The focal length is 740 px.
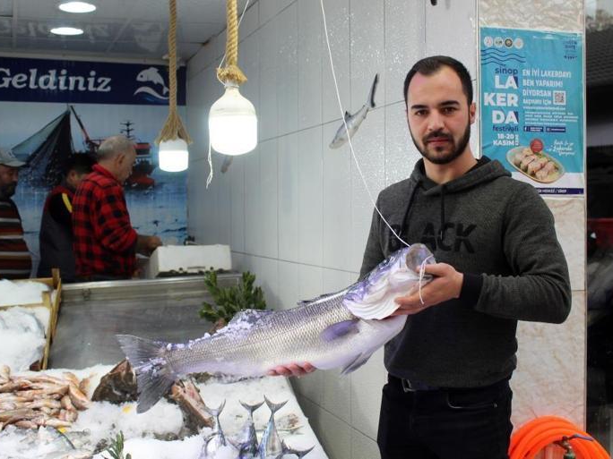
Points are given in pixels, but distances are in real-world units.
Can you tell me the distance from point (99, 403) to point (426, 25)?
2550 millimetres

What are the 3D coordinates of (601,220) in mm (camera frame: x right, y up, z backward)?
(1385, 42, -3456)

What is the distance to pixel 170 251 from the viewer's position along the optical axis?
5794 mm

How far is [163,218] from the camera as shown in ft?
28.8

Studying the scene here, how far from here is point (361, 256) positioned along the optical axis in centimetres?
416

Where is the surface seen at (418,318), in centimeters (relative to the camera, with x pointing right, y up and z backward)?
(35, -28, -231)

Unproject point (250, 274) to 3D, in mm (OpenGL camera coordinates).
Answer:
(-435, -348, -5774)

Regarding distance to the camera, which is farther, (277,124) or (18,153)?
(18,153)

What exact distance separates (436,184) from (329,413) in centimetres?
274

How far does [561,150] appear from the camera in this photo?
3.25 metres

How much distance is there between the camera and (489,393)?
2.28 metres

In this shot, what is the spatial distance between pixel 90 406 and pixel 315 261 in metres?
1.69

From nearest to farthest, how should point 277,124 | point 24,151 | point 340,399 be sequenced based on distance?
point 340,399, point 277,124, point 24,151

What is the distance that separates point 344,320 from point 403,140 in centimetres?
162

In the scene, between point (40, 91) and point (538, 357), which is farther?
point (40, 91)

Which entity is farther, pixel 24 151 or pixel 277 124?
pixel 24 151

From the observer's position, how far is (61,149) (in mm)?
8246

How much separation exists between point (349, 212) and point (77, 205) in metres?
2.68

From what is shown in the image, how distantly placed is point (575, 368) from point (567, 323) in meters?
0.21

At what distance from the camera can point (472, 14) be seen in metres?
3.10

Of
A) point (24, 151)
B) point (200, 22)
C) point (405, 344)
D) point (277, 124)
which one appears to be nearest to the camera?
point (405, 344)

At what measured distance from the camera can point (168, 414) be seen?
12.4 ft

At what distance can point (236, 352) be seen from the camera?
2.47 metres
